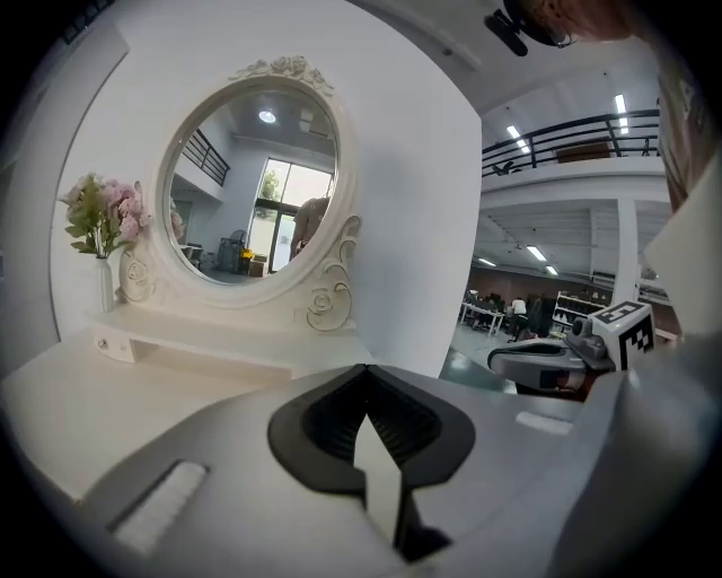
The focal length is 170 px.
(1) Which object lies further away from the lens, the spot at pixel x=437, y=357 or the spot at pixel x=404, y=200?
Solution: spot at pixel x=437, y=357
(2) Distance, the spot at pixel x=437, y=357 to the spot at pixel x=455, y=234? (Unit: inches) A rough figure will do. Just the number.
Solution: 21
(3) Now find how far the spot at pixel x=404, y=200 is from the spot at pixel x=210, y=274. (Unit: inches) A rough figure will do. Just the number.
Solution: 23
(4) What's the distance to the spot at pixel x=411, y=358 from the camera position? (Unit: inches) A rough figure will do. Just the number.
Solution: 25
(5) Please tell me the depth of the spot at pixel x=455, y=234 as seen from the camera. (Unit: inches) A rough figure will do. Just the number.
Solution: 24
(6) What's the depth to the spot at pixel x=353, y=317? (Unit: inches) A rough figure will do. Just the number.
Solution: 20
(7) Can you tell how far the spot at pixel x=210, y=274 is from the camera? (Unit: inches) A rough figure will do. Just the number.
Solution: 13
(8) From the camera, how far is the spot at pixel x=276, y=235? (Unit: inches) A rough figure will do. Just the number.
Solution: 15
